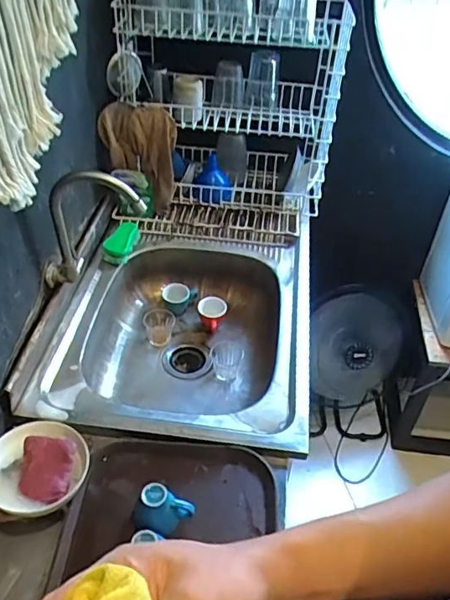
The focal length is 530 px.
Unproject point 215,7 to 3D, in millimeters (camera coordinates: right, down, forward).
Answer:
(-20, -627, 1158)

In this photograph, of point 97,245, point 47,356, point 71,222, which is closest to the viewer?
point 47,356

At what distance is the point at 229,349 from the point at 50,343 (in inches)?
13.79

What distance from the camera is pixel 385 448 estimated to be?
1.655m

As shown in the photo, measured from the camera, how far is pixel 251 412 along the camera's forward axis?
88.9 centimetres

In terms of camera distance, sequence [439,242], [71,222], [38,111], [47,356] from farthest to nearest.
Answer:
[439,242] > [71,222] > [47,356] > [38,111]

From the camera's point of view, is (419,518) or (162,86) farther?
(162,86)

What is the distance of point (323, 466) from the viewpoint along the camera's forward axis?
1629 millimetres

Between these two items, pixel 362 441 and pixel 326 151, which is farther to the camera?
pixel 362 441

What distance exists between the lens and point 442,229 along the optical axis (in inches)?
58.86

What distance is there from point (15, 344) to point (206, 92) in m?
0.815

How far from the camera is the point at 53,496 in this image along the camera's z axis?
0.738 m

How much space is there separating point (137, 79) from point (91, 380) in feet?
2.145

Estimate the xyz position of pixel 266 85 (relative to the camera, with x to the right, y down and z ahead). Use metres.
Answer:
(0.102, -0.523, 1.318)

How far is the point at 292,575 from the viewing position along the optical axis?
321 mm

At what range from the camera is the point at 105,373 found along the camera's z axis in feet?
3.533

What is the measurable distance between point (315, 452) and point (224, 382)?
2.294ft

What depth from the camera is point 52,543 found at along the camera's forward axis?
742mm

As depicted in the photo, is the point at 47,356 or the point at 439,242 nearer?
the point at 47,356

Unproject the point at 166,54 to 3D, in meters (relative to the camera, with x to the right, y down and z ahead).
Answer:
(-0.137, -0.572, 1.255)

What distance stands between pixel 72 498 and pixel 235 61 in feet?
3.238

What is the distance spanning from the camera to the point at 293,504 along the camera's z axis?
1.551 m

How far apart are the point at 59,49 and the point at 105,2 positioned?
0.447m
